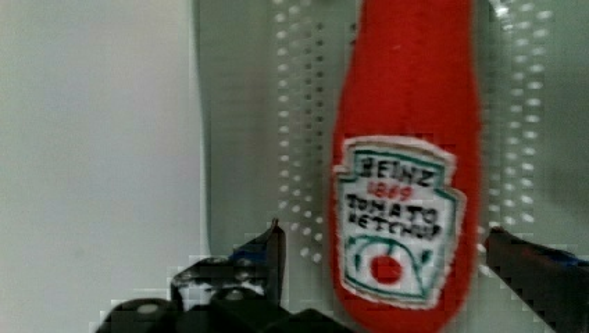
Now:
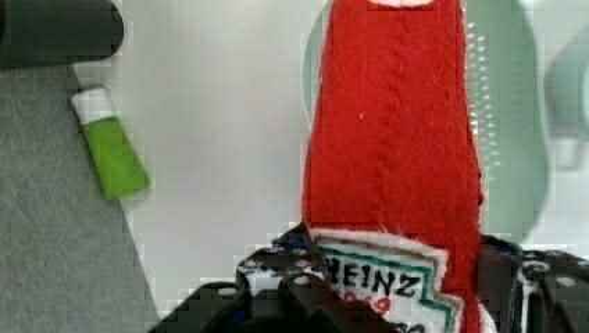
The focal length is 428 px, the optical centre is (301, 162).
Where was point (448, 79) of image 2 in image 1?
moved
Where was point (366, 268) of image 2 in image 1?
moved
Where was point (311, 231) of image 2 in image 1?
moved
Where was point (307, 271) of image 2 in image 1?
on the gripper
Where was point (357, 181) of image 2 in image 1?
moved
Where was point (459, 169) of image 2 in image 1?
moved
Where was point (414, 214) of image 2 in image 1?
moved
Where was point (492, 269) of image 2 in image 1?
on the gripper
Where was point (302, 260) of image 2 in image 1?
on the gripper
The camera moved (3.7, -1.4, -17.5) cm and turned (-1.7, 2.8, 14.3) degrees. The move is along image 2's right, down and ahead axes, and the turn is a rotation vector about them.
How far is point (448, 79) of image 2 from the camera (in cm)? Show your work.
Same point in image 1: it moved, so can't triangulate
Depth by eye ≈ 15.2 cm
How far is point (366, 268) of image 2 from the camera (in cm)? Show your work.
Same point in image 1: it moved, so can't triangulate
Depth by eye ≈ 13.7 cm
